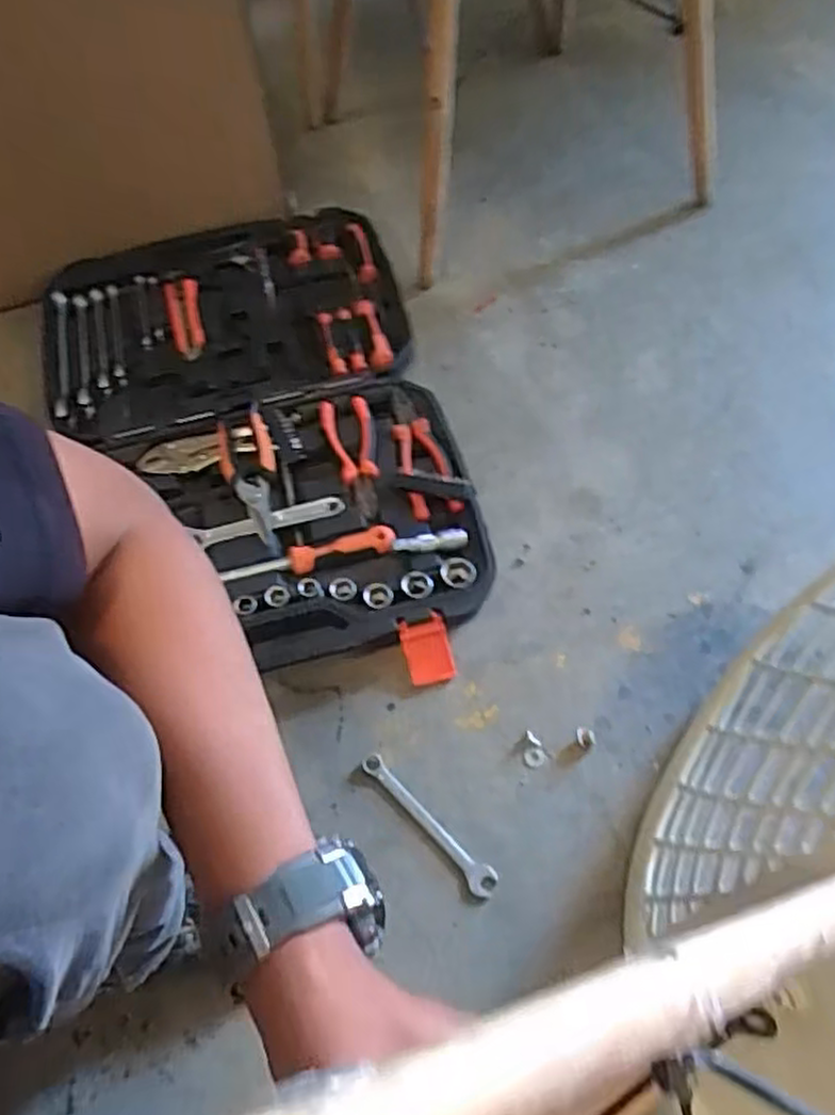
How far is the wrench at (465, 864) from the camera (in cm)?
68.1
